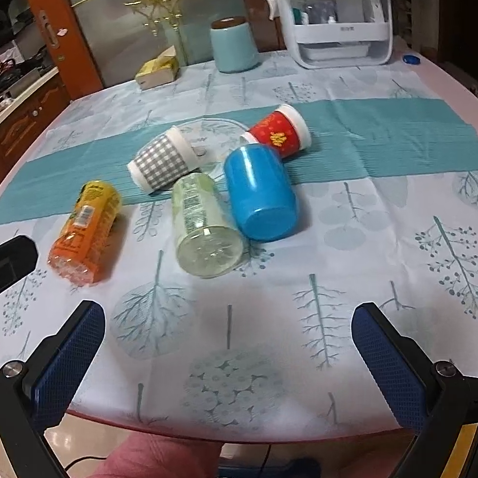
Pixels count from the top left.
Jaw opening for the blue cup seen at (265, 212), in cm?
6.7
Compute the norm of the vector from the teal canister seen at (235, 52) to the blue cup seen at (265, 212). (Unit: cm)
55.7
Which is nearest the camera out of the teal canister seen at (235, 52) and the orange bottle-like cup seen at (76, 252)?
orange bottle-like cup
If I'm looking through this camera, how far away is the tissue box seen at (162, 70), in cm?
73.2
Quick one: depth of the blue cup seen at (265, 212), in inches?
11.6
